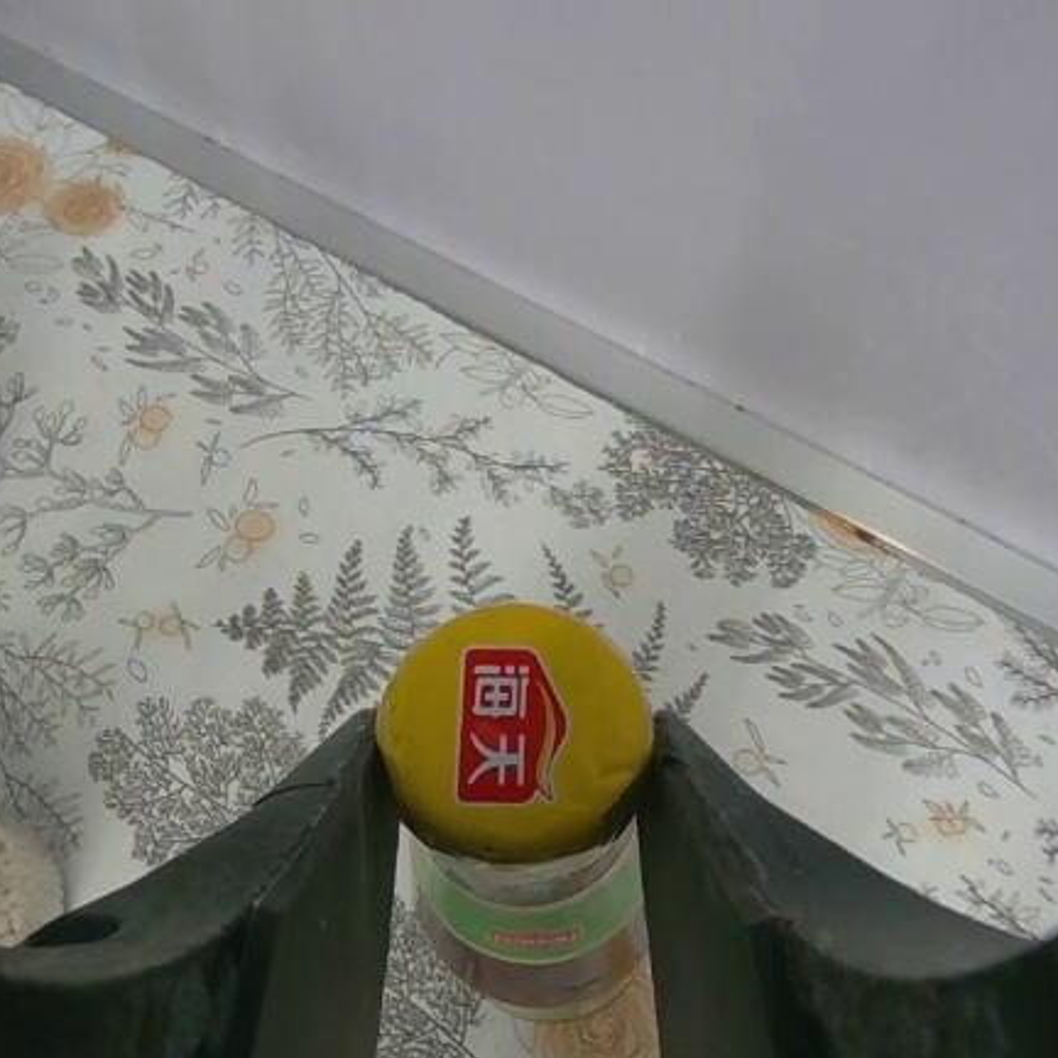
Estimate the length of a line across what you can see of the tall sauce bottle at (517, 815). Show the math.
True size ≈ 2.7 cm
Endpoints: (412, 843), (632, 785)
Size in pixels = √((632 - 412)² + (843 - 785)²) = 228 px
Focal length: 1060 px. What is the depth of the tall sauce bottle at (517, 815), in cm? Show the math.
Depth = focal length · true size / size in pixels = 1060 · 2.7 / 228 = 12.6 cm
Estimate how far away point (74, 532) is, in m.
0.357
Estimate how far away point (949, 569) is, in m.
0.362
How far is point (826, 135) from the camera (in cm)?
27.6
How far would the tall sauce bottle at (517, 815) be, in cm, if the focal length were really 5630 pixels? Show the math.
Depth = focal length · true size / size in pixels = 5630 · 2.7 / 228 = 66.7 cm
